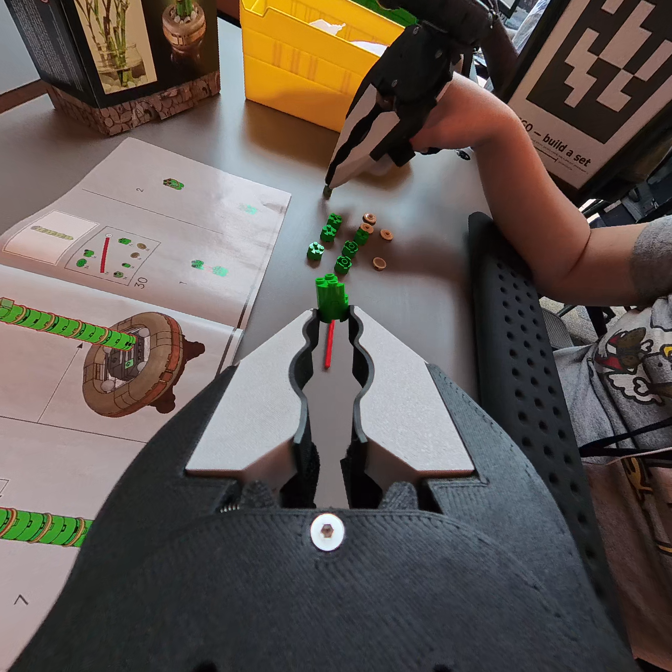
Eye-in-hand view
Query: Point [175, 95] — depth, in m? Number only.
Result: 0.328
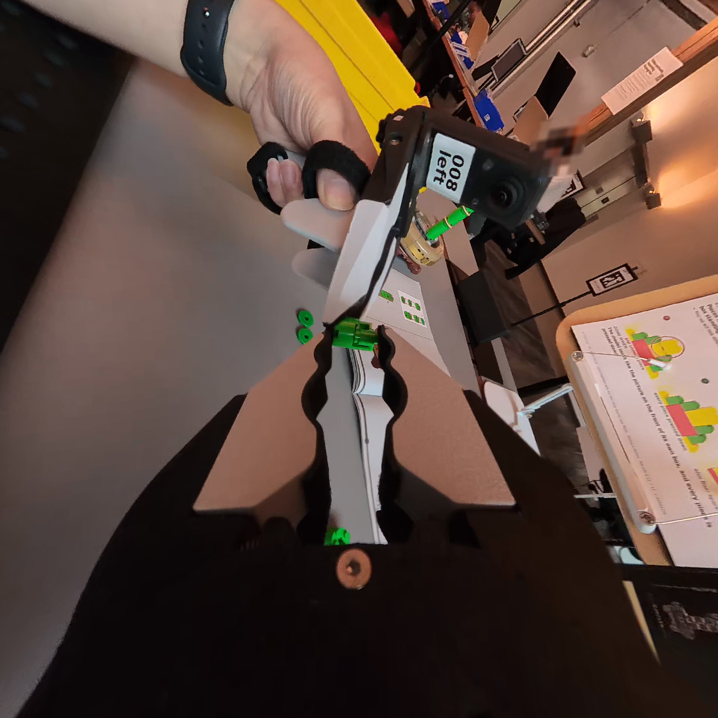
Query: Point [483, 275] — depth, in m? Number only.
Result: 0.551
